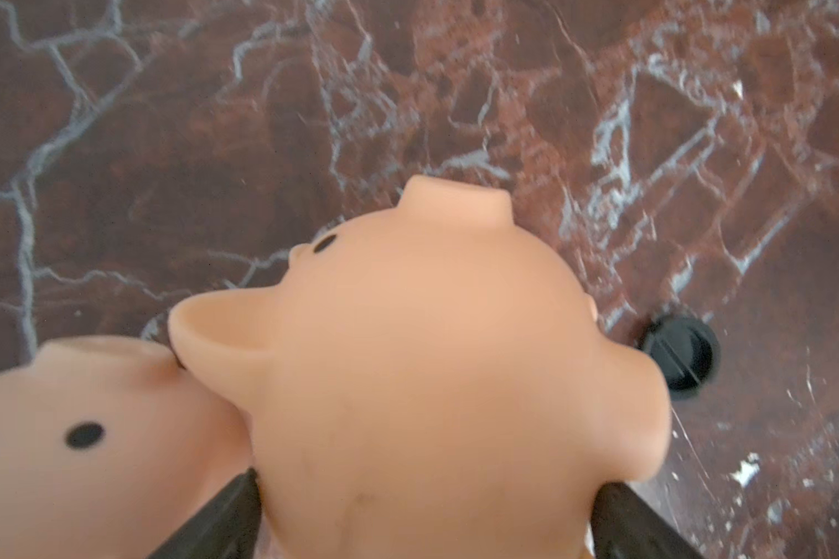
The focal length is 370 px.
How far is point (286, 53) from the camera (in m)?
0.170
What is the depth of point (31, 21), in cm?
17.0
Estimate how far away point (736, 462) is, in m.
0.175
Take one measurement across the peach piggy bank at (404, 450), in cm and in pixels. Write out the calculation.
Physical size ≈ 8.8 cm
Edges: (270, 523), (609, 341)
Apparent size = √((609 − 270)² + (523 − 341)²) = 385 px
